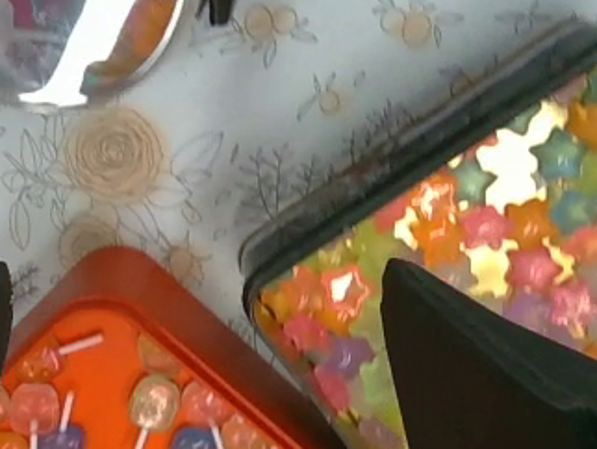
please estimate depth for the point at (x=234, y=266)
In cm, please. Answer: 30.5 centimetres.
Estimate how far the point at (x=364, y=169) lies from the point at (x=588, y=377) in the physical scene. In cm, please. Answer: 19.4 centimetres.
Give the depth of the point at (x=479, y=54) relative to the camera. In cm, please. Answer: 29.1 centimetres.
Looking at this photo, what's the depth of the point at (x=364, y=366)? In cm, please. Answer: 30.6 centimetres.
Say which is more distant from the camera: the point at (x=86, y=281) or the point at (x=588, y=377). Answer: The point at (x=86, y=281).
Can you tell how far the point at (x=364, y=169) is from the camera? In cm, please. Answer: 28.3 centimetres.
